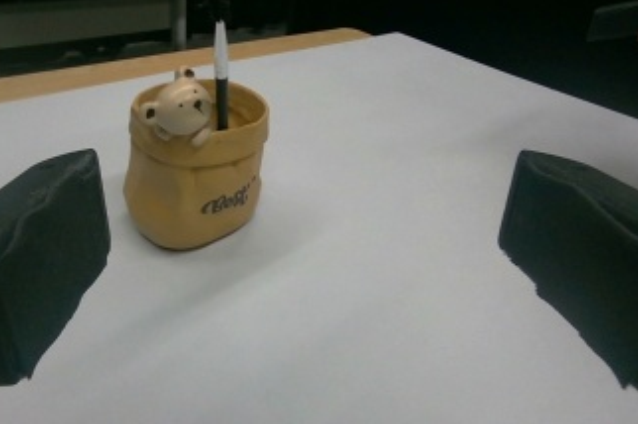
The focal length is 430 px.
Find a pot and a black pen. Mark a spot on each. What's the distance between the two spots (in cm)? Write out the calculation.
Pot: pixel (195, 181), depth ≈ 22.7 cm
Black pen: pixel (220, 72), depth ≈ 21.1 cm
Gap across the image ≈ 5.6 cm
Depth gap = 22.7 - 21.1 = 1.6 cm
Total distance = sqrt(gap across the image^2 + depth gap^2) = sqrt(5.6^2 + 1.6^2) = 5.8 cm
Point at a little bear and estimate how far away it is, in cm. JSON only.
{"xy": [179, 113], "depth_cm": 19.7}
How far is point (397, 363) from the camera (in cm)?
21.2
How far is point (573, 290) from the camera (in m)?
0.077
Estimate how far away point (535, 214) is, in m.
0.085
